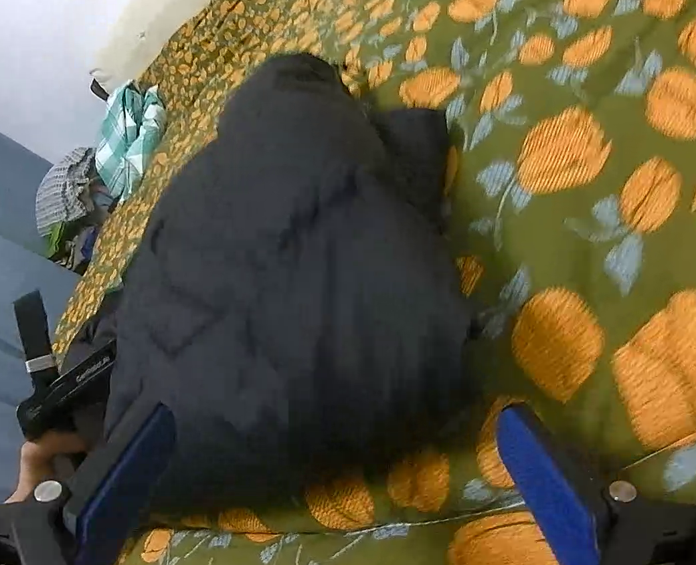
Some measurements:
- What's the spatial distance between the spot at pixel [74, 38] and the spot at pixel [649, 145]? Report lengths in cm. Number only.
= 230.6
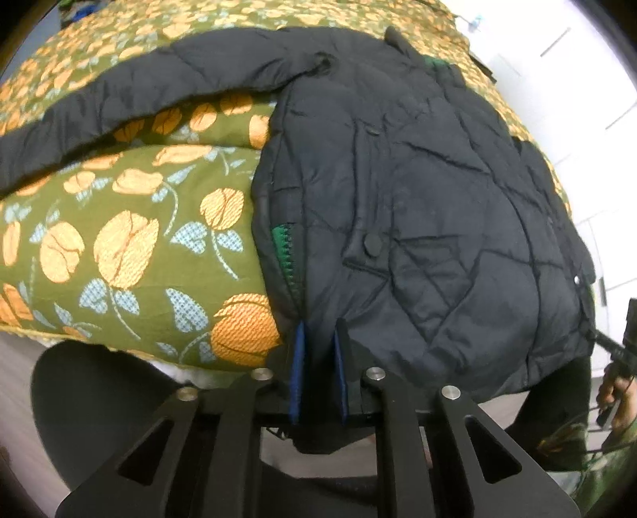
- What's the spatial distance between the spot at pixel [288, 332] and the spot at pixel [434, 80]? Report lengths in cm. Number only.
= 40.7
